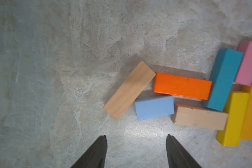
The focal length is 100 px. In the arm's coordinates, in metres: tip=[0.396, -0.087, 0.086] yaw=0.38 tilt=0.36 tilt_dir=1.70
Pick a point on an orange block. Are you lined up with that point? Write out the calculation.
Orange block: at (182, 85)
Where the gripper would land: (133, 110)
Offset right in the image ≈ 0.074 m
Offset up in the image ≈ 0.038 m
Image right, in the arm's axes = (cos(yaw), sin(yaw)) = (cos(0.38), sin(0.38)) = (0.929, 0.371)
Image up, in the arm's axes = (-sin(yaw), cos(yaw)) = (-0.371, 0.929)
Move = offset right * image right + offset up * image up = 0.074 * (0.929, 0.371) + 0.038 * (-0.371, 0.929) = (0.055, 0.063) m
Target = tip + move = (0.396, -0.087) + (0.055, 0.063) = (0.451, -0.024) m
Distance to move = sqrt(0.055^2 + 0.063^2) = 0.084 m
Lined up (within 0.02 m)? 0.084 >= 0.02, so no
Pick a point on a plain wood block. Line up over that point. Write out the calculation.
Plain wood block: at (129, 89)
Where the gripper would land: (133, 110)
Offset right in the image ≈ -0.006 m
Offset up in the image ≈ 0.034 m
Image right, in the arm's axes = (cos(yaw), sin(yaw)) = (cos(0.38), sin(0.38)) = (0.929, 0.371)
Image up, in the arm's axes = (-sin(yaw), cos(yaw)) = (-0.371, 0.929)
Move = offset right * image right + offset up * image up = -0.006 * (0.929, 0.371) + 0.034 * (-0.371, 0.929) = (-0.018, 0.029) m
Target = tip + move = (0.396, -0.087) + (-0.018, 0.029) = (0.378, -0.058) m
Distance to move = sqrt((-0.018)^2 + 0.029^2) = 0.034 m
Lined up to begin with (within 0.02 m)? 0.034 >= 0.02, so no
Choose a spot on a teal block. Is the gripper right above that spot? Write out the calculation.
Teal block: at (223, 79)
Where the gripper would land: (133, 110)
Offset right in the image ≈ 0.139 m
Offset up in the image ≈ 0.047 m
Image right, in the arm's axes = (cos(yaw), sin(yaw)) = (cos(0.38), sin(0.38)) = (0.929, 0.371)
Image up, in the arm's axes = (-sin(yaw), cos(yaw)) = (-0.371, 0.929)
Move = offset right * image right + offset up * image up = 0.139 * (0.929, 0.371) + 0.047 * (-0.371, 0.929) = (0.112, 0.095) m
Target = tip + move = (0.396, -0.087) + (0.112, 0.095) = (0.508, 0.008) m
Distance to move = sqrt(0.112^2 + 0.095^2) = 0.147 m
Lined up (within 0.02 m)? 0.147 >= 0.02, so no
